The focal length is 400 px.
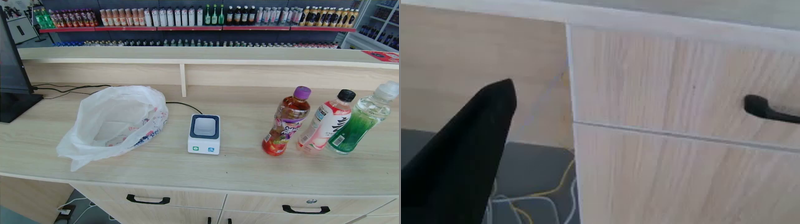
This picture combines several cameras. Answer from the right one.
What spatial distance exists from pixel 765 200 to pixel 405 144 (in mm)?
1211

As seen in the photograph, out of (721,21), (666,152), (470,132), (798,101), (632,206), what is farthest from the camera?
(632,206)

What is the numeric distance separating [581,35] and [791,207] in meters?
0.363

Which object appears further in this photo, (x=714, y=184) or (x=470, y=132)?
(x=714, y=184)

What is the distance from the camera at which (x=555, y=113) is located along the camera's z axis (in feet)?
4.049

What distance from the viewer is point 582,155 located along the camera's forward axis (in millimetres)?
490

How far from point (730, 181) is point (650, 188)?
0.338 ft

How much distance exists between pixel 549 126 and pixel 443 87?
12.66 inches

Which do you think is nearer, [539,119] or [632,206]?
[632,206]

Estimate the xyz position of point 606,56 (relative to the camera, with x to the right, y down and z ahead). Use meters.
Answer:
(0.006, -0.049, 0.359)

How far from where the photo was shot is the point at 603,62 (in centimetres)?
36.5

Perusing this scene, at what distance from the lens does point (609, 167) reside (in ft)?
1.651

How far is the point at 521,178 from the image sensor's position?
4.293 feet

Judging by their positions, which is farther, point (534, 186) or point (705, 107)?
point (534, 186)

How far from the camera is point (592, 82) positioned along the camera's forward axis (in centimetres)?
38.9

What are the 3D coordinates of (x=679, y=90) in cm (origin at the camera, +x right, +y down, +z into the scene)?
(7.4, -2.0, 37.8)

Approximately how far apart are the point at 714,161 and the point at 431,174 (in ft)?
1.327

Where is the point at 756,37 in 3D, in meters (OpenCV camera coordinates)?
(0.124, -0.059, 0.311)

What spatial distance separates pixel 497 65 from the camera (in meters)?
1.118

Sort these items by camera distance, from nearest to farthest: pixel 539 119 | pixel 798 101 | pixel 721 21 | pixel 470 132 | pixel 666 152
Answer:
pixel 470 132
pixel 721 21
pixel 798 101
pixel 666 152
pixel 539 119

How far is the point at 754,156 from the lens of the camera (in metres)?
0.438

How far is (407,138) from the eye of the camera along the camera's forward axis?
139.3cm

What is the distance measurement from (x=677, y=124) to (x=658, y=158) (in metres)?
0.067
